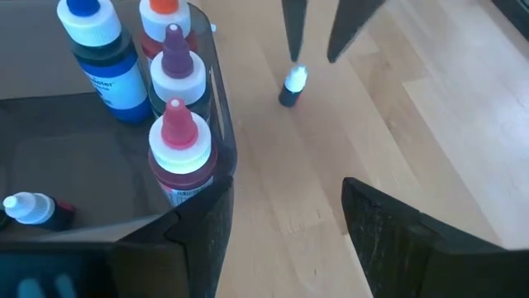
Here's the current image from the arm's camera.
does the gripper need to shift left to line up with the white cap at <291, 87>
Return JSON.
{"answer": false}
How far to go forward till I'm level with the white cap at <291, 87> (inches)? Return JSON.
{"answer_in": 5.9}
